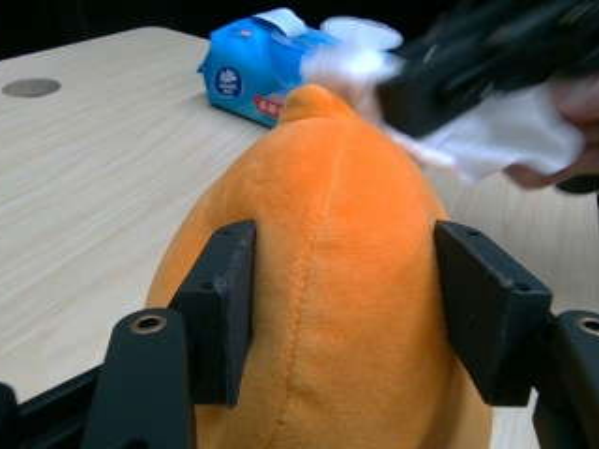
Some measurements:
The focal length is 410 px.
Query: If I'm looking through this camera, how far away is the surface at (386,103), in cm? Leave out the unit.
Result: 13.8
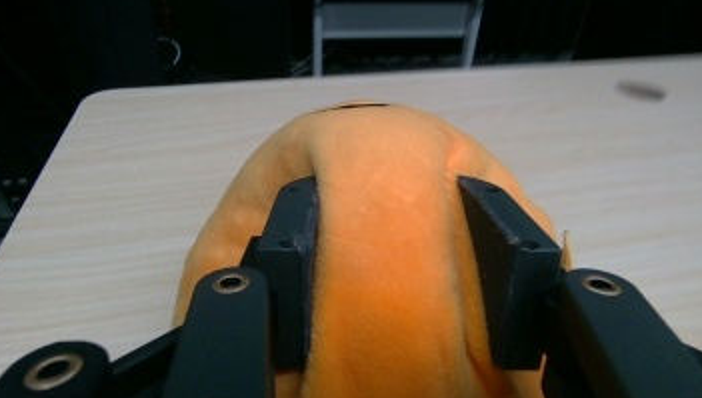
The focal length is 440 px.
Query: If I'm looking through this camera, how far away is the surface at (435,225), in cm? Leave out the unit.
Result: 9.3
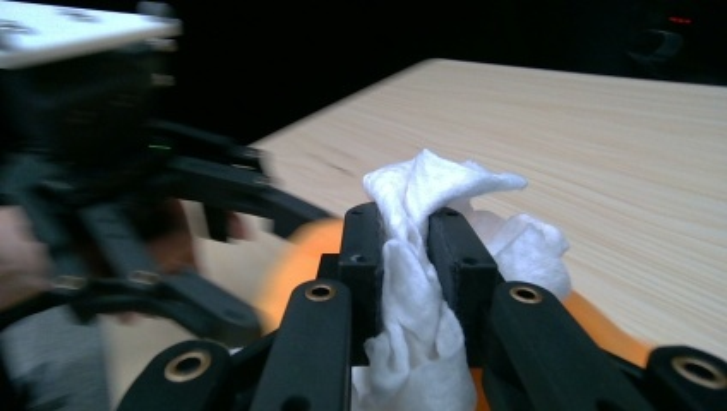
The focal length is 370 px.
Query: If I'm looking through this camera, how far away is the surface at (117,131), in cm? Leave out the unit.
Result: 16.4
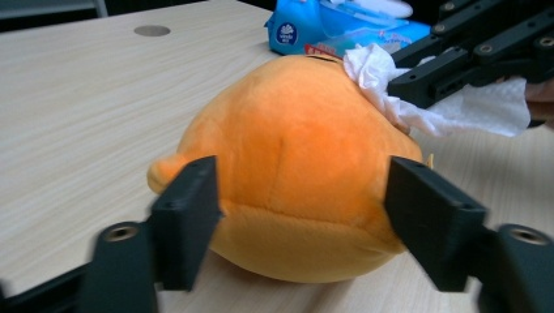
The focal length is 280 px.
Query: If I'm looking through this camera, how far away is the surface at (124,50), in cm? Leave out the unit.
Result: 35.0
